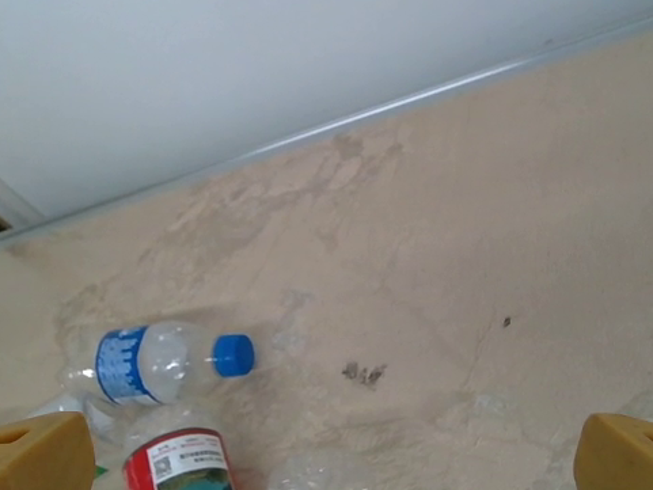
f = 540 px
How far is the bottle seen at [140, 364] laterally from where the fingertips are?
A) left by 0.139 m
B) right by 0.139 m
A
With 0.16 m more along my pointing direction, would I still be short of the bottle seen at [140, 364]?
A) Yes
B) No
A
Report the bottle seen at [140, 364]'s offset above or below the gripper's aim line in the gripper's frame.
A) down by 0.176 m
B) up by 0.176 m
A
